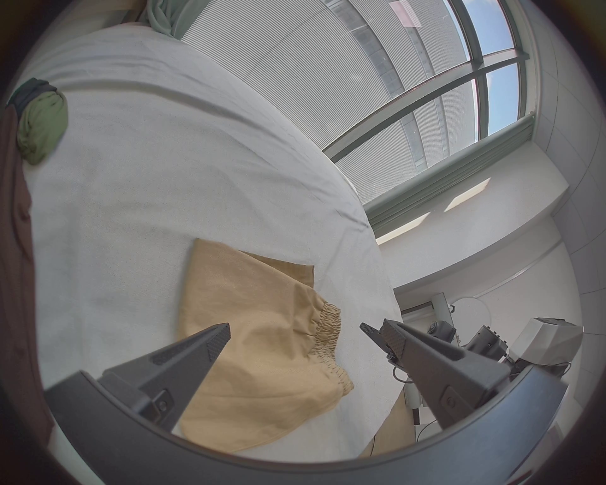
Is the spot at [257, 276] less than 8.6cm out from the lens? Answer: no
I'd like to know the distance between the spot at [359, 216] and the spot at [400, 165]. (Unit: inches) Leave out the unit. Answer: 31.8
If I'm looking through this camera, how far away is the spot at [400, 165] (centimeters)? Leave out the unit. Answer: 127.9
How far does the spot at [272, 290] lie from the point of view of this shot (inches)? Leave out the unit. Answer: 8.0
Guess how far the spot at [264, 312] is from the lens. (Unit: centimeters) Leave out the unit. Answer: 18.3
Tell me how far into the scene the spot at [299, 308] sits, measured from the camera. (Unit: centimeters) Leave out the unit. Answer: 23.7
